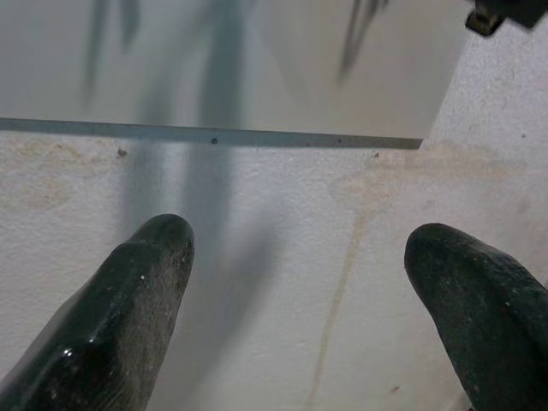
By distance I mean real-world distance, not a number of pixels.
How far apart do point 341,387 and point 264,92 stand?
0.400 meters

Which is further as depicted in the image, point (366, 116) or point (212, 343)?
point (212, 343)

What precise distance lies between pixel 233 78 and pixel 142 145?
0.068m

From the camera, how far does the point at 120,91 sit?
0.622 ft

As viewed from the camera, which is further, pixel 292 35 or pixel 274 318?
pixel 274 318

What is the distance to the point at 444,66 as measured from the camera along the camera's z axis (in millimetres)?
238

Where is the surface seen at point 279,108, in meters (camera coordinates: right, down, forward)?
(0.001, -0.061, 0.221)

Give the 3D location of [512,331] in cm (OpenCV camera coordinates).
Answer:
(4.2, 2.3, 6.3)

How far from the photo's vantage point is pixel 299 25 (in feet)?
0.646

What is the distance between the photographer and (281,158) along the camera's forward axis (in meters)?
0.243

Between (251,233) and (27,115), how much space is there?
0.159 m

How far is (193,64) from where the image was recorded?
193 millimetres

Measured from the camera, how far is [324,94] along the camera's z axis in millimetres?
224

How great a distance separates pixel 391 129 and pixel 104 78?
0.190 meters

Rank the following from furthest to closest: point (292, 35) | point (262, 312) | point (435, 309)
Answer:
point (262, 312) → point (292, 35) → point (435, 309)

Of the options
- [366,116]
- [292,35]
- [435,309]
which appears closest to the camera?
[435,309]

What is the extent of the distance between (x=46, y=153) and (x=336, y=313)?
0.956ft

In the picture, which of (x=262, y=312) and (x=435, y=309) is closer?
(x=435, y=309)

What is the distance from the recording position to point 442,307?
0.085m

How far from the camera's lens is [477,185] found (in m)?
0.319

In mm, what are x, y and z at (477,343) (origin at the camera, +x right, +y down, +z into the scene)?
(42, 29, 72)

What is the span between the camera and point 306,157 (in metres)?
0.249

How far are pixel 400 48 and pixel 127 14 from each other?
6.31 inches
